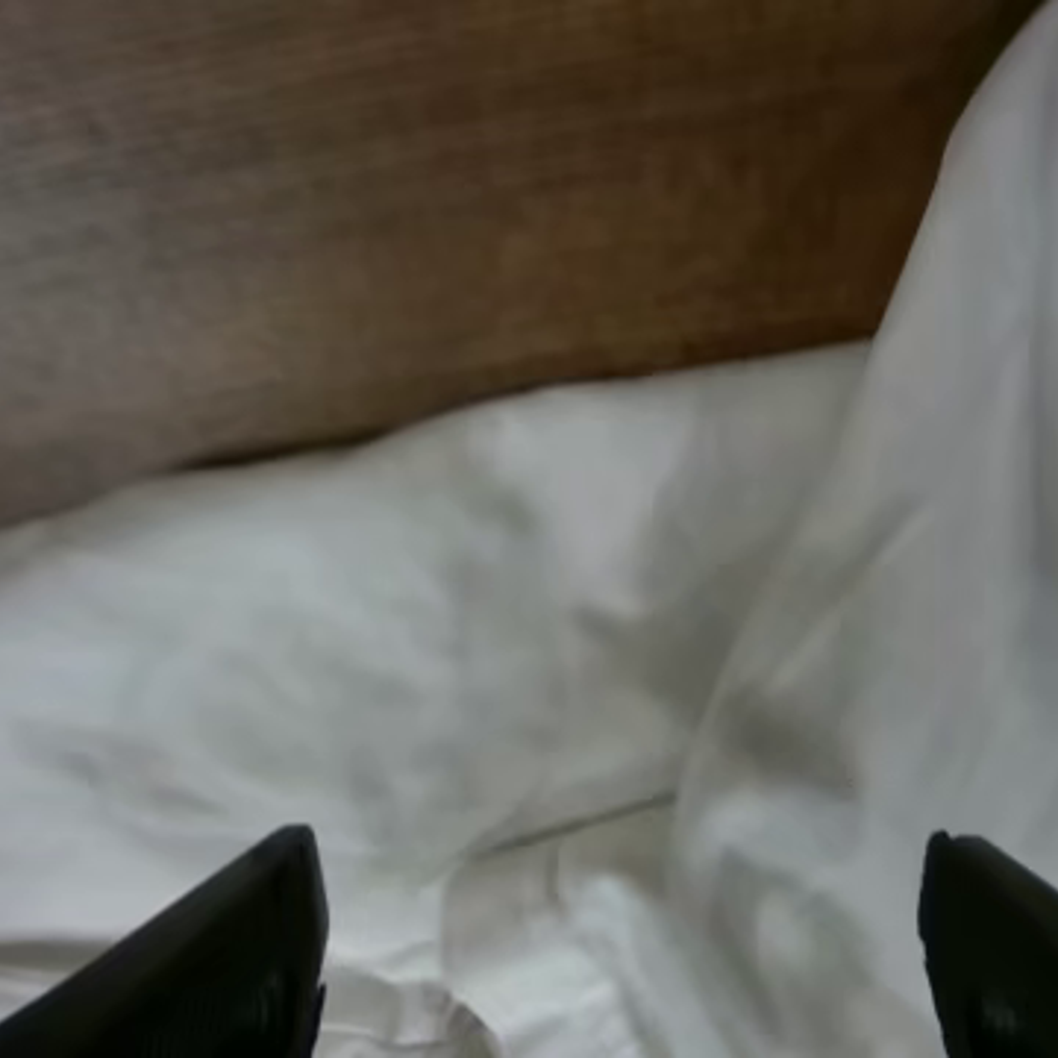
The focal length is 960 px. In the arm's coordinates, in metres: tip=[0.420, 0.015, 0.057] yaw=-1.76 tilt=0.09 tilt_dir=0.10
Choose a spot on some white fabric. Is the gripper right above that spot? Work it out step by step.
White fabric: at (662, 636)
Going straight down, the gripper lands at: (654, 607)
Offset right in the picture ~ 0.001 m
Offset up in the picture ~ -0.005 m
Picture right, in the arm's axes = (cos(yaw), sin(yaw)) = (cos(-1.76), sin(-1.76)) = (-0.188, -0.982)
Picture up, in the arm's axes = (-sin(yaw), cos(yaw)) = (0.982, -0.188)
Move = offset right * picture right + offset up * picture up = 0.001 * (-0.188, -0.982) + (-0.005) * (0.982, -0.188) = (-0.005, 0.000) m
New position = tip + move = (0.420, 0.015) + (-0.005, 0.000) = (0.415, 0.015) m
Distance to move = sqrt((-0.005)**2 + 0.000**2) = 0.005 m
Lined up (within 0.02 m)? 0.005 < 0.02, so yes
